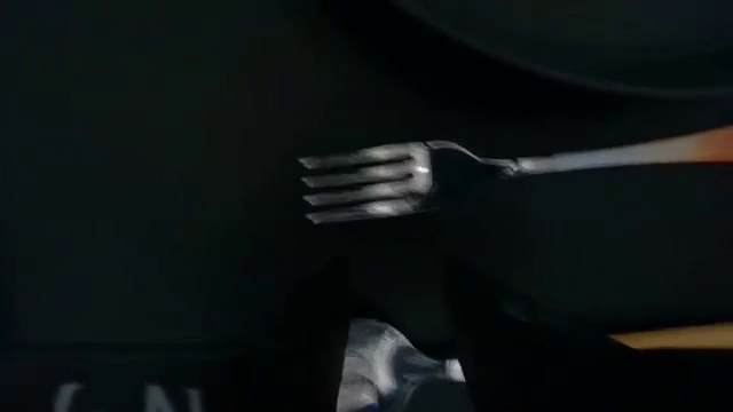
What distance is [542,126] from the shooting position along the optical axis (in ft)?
0.397

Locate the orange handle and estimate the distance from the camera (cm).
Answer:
(676, 335), 13.2 cm

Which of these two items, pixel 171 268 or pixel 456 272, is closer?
pixel 456 272

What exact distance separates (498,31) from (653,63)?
50 mm

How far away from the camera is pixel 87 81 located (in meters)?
0.110

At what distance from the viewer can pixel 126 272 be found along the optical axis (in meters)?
0.118

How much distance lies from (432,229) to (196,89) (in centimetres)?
8.6

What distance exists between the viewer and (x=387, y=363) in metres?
0.125

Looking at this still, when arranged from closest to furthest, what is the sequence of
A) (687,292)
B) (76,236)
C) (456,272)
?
(456,272) < (76,236) < (687,292)

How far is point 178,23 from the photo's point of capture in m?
0.110

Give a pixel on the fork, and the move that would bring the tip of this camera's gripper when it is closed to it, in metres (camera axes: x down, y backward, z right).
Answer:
(367, 182), offset (-0.028, -0.010, -0.011)

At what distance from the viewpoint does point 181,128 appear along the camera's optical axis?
0.114 metres

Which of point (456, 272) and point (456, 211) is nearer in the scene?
point (456, 272)

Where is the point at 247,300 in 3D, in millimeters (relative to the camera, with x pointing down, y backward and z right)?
(30, -122, -40)

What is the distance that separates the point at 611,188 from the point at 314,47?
111 mm

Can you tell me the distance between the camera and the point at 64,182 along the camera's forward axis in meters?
0.113

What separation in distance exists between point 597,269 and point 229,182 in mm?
130

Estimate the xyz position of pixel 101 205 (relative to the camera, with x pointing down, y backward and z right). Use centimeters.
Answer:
(-0.1, -11.4, -8.3)

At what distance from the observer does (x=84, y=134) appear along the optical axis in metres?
0.111
